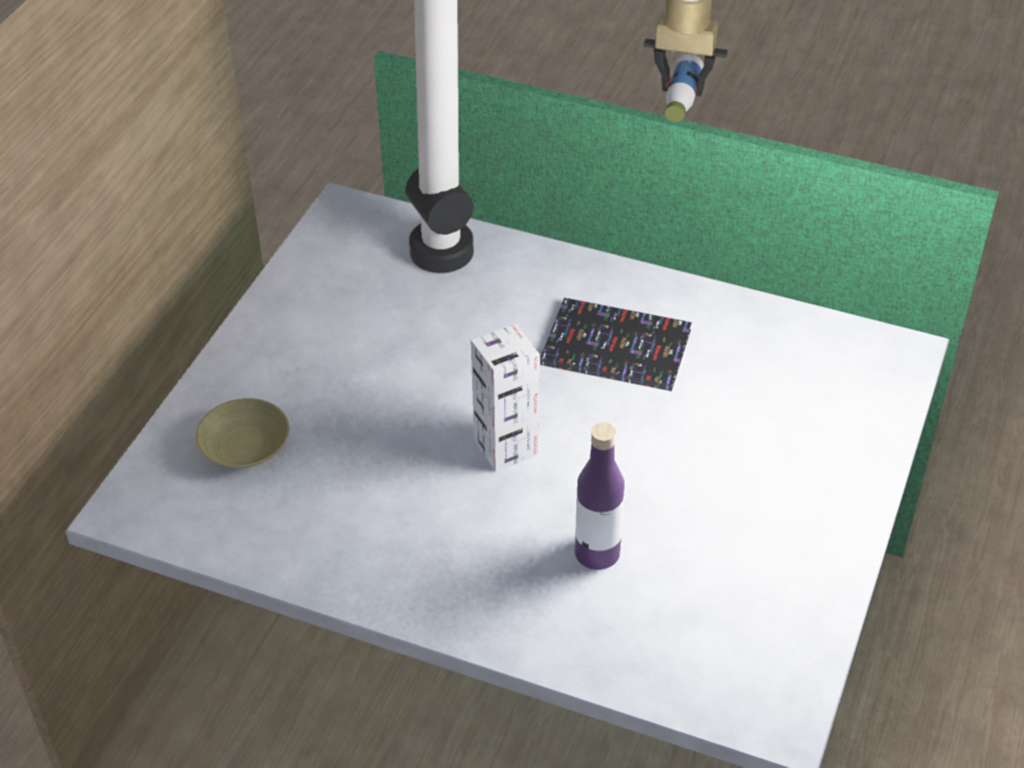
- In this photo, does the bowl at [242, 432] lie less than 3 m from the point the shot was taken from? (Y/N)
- Y
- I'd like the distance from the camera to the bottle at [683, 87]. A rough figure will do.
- 2.5 m
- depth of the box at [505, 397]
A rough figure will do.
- 2.2 m
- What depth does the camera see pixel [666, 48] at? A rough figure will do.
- 2.5 m
